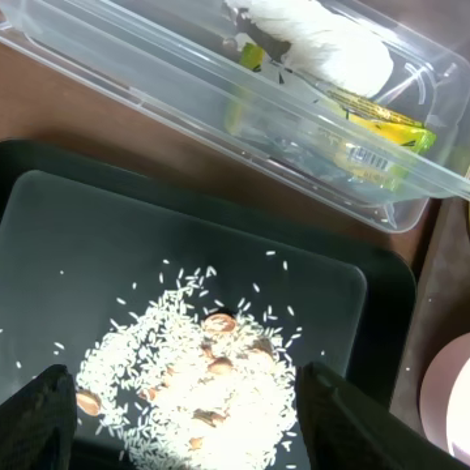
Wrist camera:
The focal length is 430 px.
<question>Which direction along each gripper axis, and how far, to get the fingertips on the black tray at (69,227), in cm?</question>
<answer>7.3 cm to the left, 4.6 cm down and 18.2 cm forward.</answer>
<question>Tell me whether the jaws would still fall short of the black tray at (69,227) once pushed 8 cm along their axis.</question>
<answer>Yes.</answer>
